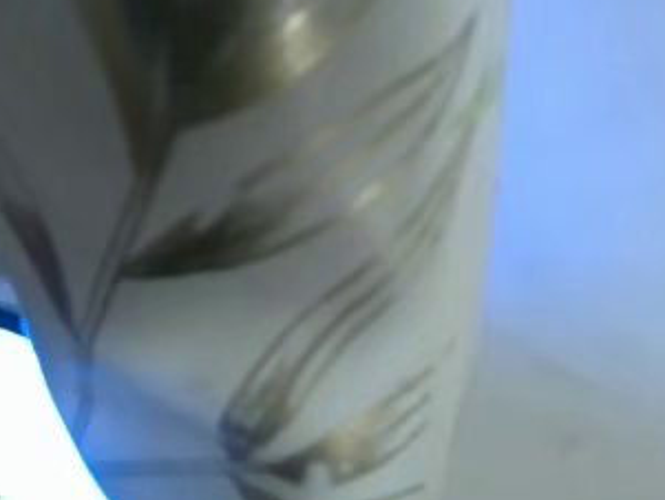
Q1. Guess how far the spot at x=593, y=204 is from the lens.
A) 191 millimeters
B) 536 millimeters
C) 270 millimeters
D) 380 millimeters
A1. A

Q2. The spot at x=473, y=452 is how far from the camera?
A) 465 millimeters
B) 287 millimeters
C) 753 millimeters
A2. B

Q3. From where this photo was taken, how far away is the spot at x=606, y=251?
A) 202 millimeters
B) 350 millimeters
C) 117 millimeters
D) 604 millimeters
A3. A

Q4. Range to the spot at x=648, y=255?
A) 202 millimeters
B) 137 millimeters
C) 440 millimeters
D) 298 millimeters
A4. A

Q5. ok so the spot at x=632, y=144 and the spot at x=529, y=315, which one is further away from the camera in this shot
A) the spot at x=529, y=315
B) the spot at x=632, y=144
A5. A

